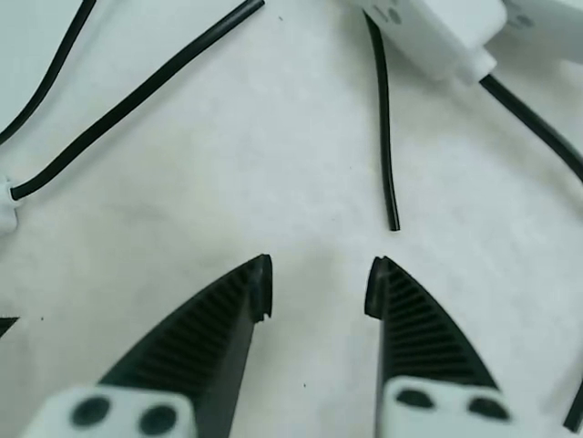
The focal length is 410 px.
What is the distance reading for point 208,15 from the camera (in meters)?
0.17

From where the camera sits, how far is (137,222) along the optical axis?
0.567 feet

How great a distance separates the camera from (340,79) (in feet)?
0.51

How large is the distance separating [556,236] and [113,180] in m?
0.17

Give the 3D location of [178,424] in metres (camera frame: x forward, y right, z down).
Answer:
(0.071, -0.021, 0.035)

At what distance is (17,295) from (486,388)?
193 millimetres

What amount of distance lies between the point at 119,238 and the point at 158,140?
4.4 cm

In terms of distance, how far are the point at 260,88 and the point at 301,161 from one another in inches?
1.33

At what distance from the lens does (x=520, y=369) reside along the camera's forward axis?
141 mm

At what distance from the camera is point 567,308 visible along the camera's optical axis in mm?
138

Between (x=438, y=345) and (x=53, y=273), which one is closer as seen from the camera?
(x=438, y=345)

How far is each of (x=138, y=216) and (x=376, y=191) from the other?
0.10 metres

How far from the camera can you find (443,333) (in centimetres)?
9.8

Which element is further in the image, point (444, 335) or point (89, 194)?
point (89, 194)

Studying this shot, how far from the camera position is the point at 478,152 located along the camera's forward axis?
0.14 meters

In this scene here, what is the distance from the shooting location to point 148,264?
171 millimetres

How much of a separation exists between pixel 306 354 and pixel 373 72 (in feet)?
0.36

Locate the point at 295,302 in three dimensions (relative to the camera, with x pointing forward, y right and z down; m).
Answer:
(0.158, -0.002, 0.032)

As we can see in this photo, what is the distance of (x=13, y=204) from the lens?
7.03 inches

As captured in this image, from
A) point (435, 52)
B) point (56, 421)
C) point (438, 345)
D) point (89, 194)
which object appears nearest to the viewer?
point (56, 421)

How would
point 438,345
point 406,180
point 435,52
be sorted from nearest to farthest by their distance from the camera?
point 438,345
point 435,52
point 406,180

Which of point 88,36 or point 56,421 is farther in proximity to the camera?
point 88,36

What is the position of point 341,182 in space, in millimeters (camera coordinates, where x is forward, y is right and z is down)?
(155, 16, -14)
